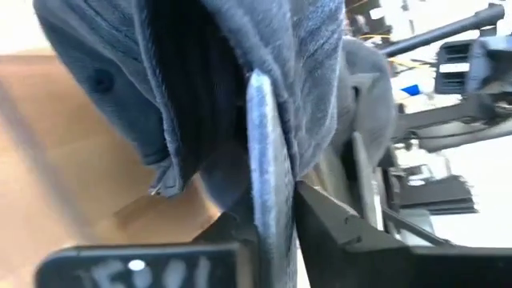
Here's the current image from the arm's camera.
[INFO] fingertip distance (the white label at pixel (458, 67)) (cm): 31.5
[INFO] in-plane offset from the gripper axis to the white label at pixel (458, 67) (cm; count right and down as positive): (22.4, -3.9)
